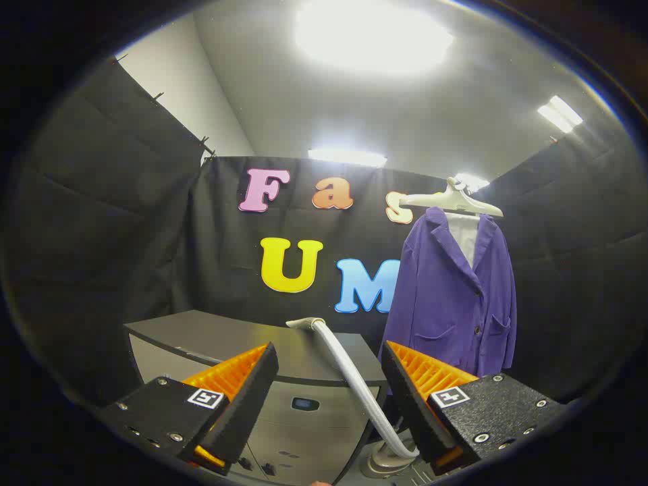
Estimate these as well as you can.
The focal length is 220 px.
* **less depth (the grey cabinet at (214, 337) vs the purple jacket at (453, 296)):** the grey cabinet
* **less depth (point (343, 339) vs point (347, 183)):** point (343, 339)
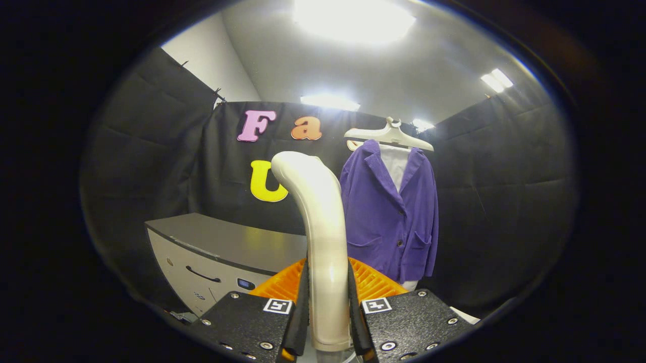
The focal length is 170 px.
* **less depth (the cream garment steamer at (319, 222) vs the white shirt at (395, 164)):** the cream garment steamer
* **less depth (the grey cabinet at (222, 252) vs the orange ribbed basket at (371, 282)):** the orange ribbed basket
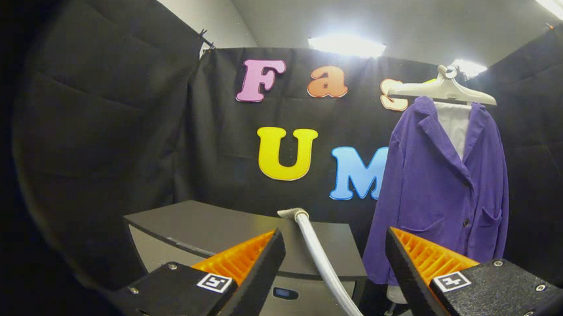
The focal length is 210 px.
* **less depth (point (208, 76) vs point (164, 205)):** point (164, 205)
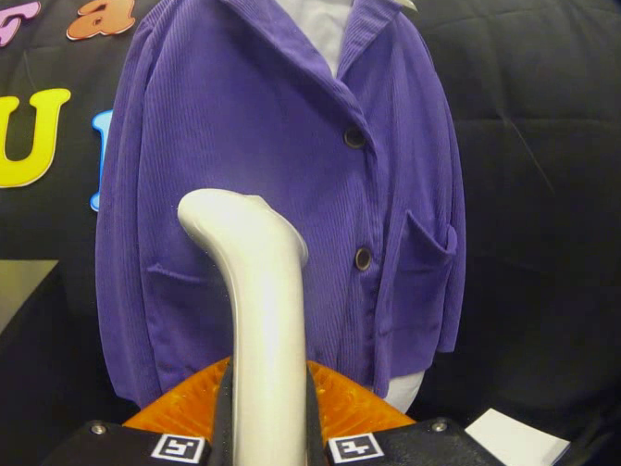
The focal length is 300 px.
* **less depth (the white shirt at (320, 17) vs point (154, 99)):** point (154, 99)
